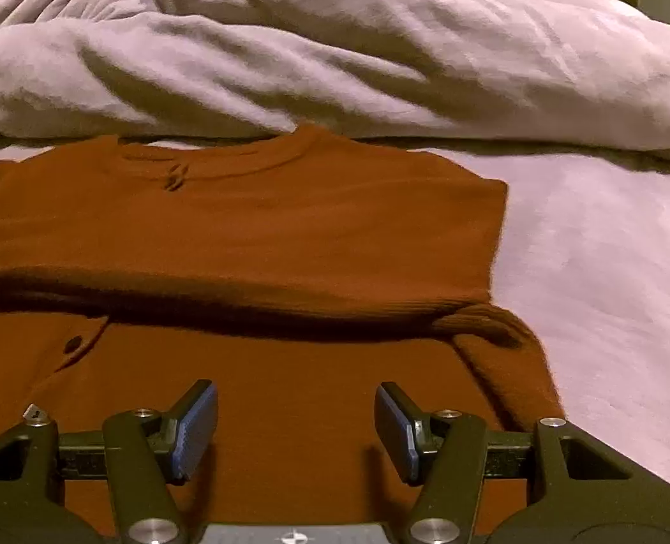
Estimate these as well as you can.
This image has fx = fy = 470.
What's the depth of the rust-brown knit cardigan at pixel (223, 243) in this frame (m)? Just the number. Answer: 0.278
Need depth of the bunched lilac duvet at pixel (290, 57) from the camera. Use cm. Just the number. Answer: 40.8
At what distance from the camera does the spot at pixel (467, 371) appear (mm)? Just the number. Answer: 208
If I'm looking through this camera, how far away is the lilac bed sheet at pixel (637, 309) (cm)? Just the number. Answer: 25.4
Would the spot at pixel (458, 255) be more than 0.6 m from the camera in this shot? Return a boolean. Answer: false
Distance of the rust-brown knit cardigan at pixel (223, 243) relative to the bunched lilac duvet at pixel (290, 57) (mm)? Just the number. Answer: 224
